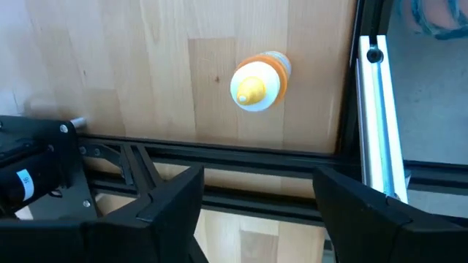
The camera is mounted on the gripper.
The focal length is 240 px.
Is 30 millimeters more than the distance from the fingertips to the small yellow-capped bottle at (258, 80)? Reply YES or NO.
NO
